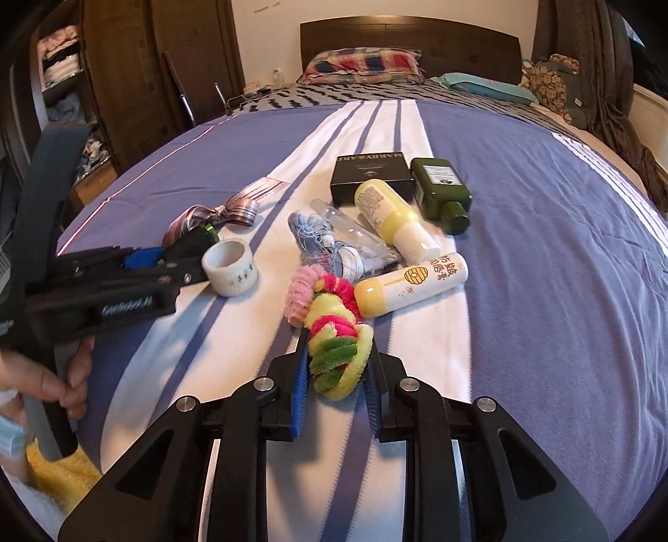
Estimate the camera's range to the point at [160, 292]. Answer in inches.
About 4.1 inches.
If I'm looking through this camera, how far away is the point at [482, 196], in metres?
About 0.212 metres.
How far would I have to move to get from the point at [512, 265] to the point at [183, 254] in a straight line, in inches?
About 9.4 inches.
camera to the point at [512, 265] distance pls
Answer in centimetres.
About 14.6 centimetres.
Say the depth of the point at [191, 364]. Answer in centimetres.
About 12.6 centimetres.
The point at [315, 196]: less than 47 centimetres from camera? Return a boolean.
True
